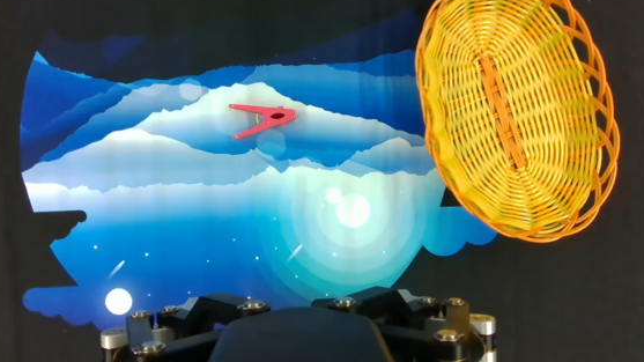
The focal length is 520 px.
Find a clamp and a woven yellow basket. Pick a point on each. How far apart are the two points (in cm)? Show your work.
Clamp: at (264, 120), depth ≈ 44.1 cm
Woven yellow basket: at (516, 108), depth ≈ 43.9 cm
Gap across the image ≈ 21.2 cm
Depth gap = 44.1 − 43.9 = 0.2 cm
Distance = √(gap across the image² + depth gap²) = √(21.2² + 0.2²) = 21.2 cm
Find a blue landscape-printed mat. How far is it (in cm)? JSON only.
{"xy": [194, 212], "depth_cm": 44.7}
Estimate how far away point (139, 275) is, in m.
0.446
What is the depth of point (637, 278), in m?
0.454
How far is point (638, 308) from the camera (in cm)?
45.5
